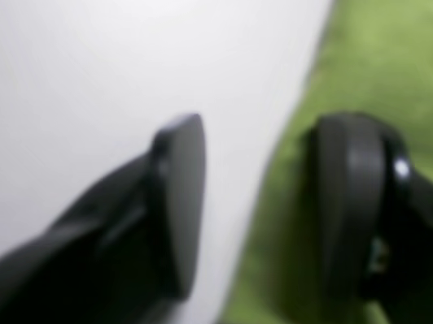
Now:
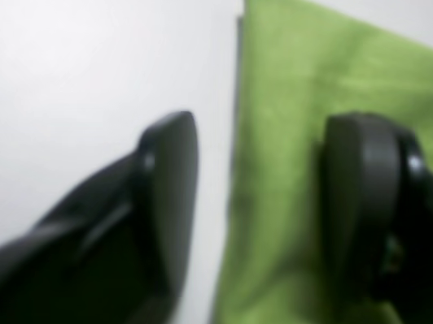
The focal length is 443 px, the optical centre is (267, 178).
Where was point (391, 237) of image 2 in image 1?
on the gripper
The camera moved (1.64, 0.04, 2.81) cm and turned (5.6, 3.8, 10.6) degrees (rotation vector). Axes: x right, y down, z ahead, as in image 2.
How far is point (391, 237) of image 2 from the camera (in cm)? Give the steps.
In image 1: it moves with the camera, so can't triangulate
Depth by eye ≈ 9.0 cm
